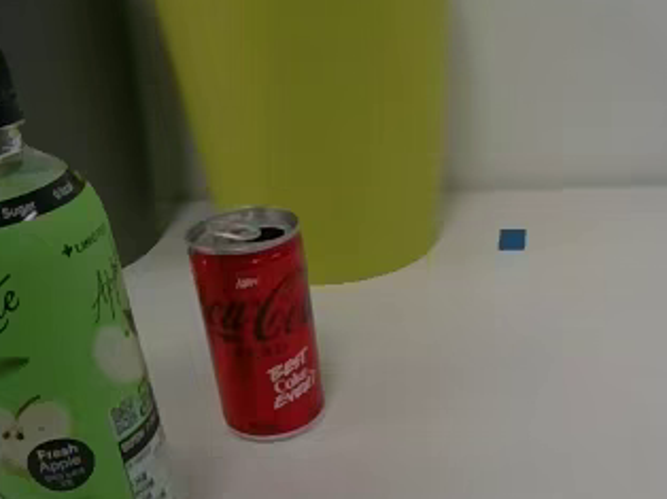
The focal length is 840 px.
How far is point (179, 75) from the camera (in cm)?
52.1
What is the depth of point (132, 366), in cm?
28.7
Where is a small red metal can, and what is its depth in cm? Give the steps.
Location: (260, 323)
Endpoints: (239, 211), (276, 435)
Span in pixels = sqrt((276 - 239)^2 + (435 - 211)^2) = 227 px
Physical span ≈ 10.9 cm
Depth = focal length * physical span / span in pixels = 840 * 10.9 / 227 = 40.3 cm
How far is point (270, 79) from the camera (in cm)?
48.4
